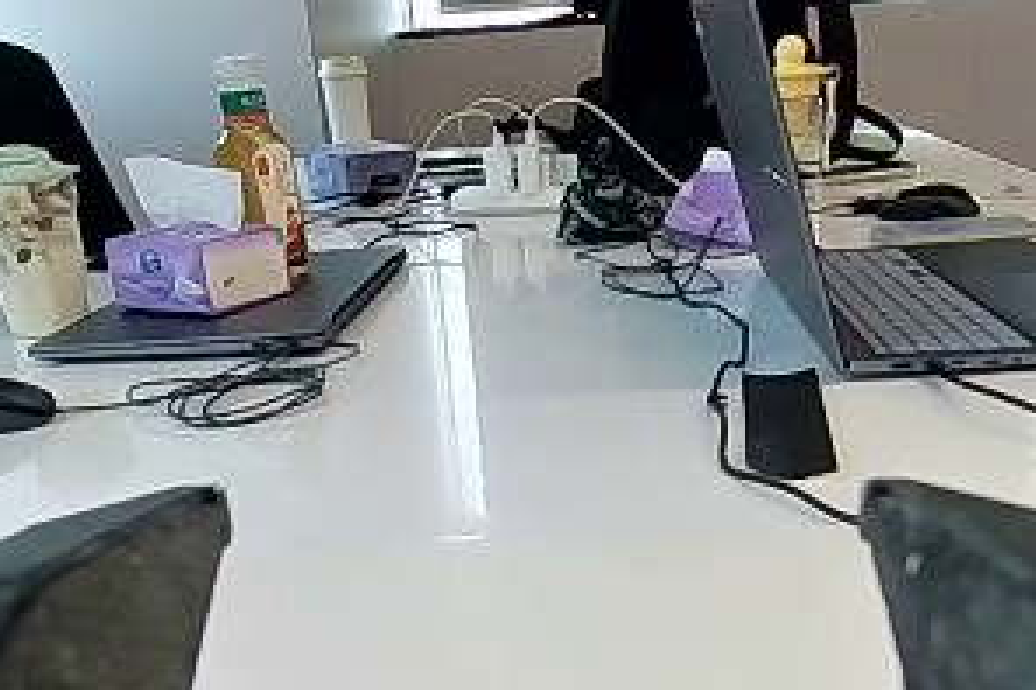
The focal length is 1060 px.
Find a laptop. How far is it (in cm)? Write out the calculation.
Position in the image: (302, 320)
Opposite edges: (82, 364), (390, 280)
Size in the image = √((390 - 82)² + (364 - 280)²) = 319 px
Physical size ≈ 27.2 cm
Depth = focal length · physical size / size in the image = 1060 · 27.2 / 319 = 90.4 cm
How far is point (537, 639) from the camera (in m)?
0.417
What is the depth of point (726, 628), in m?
0.414
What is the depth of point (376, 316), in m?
0.903
